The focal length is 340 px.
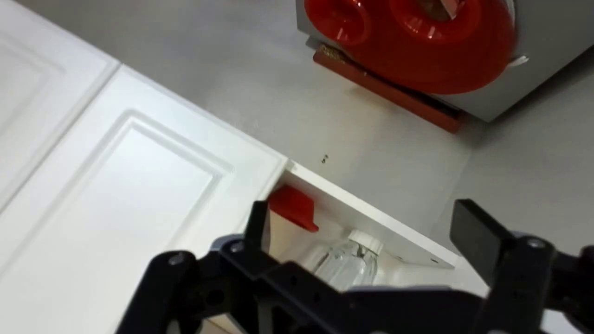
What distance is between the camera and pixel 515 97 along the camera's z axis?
718 mm

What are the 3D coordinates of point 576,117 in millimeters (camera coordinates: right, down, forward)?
(455, -85, 560)

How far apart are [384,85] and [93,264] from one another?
758 mm

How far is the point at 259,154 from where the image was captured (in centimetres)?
54.5

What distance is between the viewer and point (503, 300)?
8.2 centimetres

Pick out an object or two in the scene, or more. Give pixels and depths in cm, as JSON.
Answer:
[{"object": "white cabinet", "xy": [195, 209], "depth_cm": 52.0}]

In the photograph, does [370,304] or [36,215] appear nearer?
[370,304]

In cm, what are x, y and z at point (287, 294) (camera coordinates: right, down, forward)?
(-0.3, 3.2, 8.6)

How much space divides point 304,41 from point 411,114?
0.379 meters

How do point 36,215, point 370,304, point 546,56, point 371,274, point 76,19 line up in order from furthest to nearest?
1. point 76,19
2. point 371,274
3. point 546,56
4. point 36,215
5. point 370,304

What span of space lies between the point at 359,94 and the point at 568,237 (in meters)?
0.609

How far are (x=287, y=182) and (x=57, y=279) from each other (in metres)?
0.387

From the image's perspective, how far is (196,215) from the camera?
51.9cm

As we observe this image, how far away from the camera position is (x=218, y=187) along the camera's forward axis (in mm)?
530

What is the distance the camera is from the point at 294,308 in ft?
0.271

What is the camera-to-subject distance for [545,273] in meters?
0.093

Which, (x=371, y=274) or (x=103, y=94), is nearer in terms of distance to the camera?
(x=103, y=94)

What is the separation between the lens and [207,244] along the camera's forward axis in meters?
0.512
